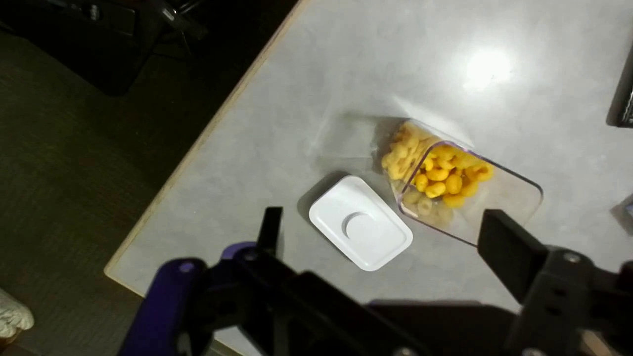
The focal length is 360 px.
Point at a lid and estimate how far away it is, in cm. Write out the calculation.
Position in the image: (352, 216)
Endpoints: (337, 247), (384, 202)
Span in the image = sqrt((384 - 337)^2 + (247 - 202)^2) = 65 px
True span ≈ 10.5 cm
Depth = focal length * true span / span in the image = 360 * 10.5 / 65 = 58.2 cm
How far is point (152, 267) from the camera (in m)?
0.636
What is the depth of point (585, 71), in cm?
53.0
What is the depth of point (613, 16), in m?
0.504
